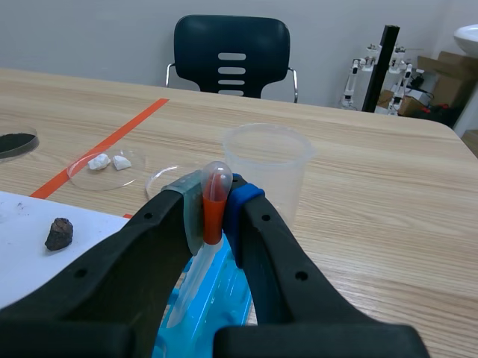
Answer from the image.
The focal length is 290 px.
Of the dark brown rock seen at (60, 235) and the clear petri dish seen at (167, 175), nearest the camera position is the dark brown rock.
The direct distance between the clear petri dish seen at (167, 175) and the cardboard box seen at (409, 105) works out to 201.2 cm.
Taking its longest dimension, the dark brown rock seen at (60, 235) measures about 2.7 cm.
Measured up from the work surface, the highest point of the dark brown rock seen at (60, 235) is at 2.1 cm.
